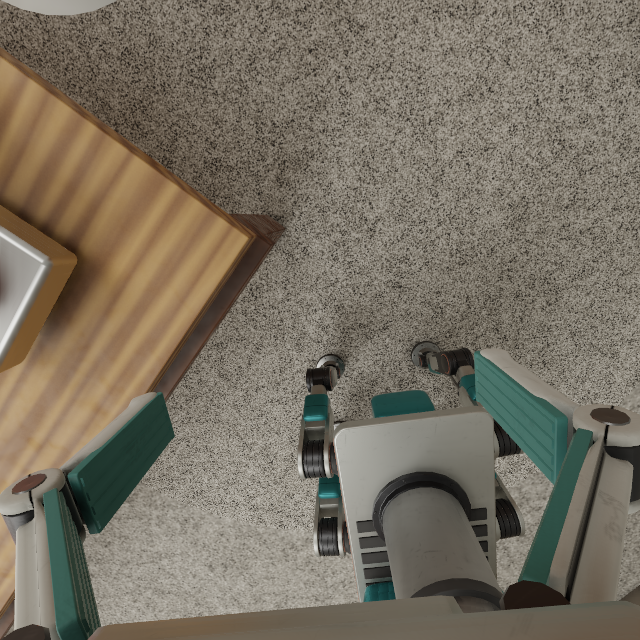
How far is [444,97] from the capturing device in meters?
1.009

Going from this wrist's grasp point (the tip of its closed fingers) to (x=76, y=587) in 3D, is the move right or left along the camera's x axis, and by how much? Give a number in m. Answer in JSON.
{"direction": "left", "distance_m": 0.051}

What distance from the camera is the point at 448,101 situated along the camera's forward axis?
101.1 centimetres

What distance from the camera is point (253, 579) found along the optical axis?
151.5cm

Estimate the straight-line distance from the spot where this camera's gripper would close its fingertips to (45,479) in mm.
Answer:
103

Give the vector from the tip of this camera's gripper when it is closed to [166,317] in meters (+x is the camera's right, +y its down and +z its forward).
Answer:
(-0.177, -0.038, 0.247)

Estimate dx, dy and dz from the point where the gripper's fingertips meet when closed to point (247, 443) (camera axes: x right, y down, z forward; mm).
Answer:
(-268, 423, 1162)

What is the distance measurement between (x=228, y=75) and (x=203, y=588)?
6.307 ft

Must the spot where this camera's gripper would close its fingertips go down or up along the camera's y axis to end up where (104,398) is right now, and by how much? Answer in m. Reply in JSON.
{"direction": "down", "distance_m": 0.063}

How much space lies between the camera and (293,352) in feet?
4.029

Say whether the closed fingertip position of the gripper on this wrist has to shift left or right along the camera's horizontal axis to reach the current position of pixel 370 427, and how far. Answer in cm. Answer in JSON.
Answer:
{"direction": "right", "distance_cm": 9.6}

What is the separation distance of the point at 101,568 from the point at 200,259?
1.763m

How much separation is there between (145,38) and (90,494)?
4.137 feet

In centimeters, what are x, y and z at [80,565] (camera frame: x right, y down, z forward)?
(-6.0, 6.2, 9.0)

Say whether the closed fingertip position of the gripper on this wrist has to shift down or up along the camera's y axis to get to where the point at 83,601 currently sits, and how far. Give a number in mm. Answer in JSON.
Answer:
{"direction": "down", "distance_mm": 23}

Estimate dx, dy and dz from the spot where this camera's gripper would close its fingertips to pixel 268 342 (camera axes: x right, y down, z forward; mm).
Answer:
(-174, 41, 1051)

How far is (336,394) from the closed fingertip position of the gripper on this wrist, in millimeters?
1126

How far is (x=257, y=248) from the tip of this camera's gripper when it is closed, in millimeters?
309

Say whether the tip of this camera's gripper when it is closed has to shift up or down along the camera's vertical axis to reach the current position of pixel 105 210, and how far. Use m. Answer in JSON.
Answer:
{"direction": "up", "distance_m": 0.152}

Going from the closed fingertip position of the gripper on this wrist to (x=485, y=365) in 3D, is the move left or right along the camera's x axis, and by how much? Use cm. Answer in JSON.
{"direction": "right", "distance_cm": 7.0}
